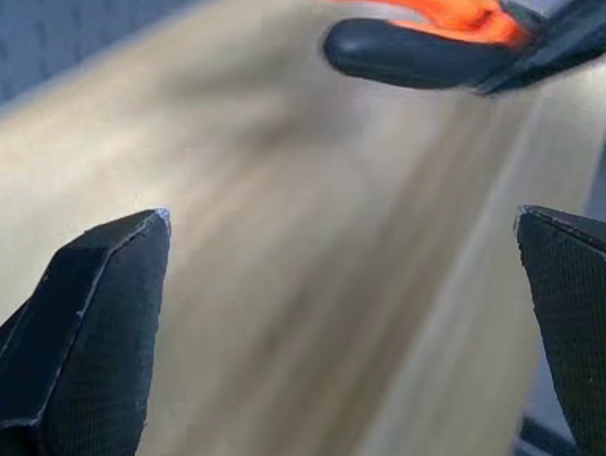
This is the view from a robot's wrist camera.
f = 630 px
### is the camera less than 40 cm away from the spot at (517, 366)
Yes

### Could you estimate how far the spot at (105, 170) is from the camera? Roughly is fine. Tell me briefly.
Roughly 30 cm.

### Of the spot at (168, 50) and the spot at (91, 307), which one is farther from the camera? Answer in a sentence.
It would be the spot at (168, 50).

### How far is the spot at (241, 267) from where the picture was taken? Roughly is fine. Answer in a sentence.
It's 28 cm away.

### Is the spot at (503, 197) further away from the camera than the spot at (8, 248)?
Yes

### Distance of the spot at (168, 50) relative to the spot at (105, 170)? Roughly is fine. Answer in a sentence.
I get 11 cm.

